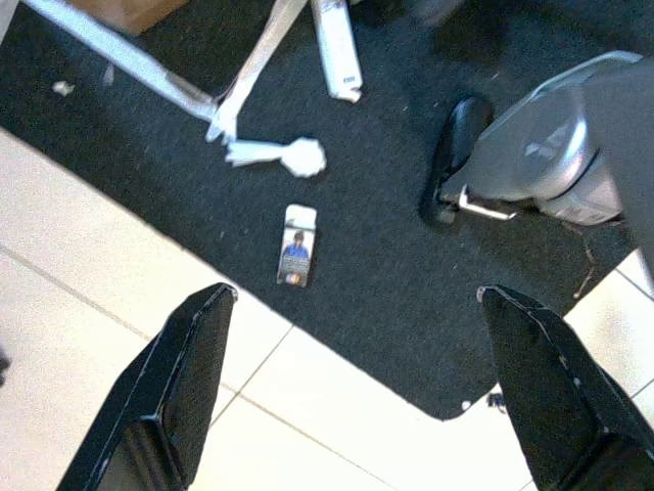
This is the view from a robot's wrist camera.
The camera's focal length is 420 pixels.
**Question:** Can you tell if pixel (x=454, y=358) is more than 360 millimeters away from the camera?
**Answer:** Yes.

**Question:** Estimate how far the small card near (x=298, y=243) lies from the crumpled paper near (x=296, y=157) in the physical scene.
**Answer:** Approximately 135 millimeters.

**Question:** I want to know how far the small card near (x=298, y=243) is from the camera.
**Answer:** Approximately 648 millimeters.

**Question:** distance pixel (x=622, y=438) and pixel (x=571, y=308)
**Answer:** Approximately 738 millimeters.

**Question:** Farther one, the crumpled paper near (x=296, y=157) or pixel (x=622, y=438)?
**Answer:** The crumpled paper near (x=296, y=157).

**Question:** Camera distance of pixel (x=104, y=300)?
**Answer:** Approximately 702 millimeters.

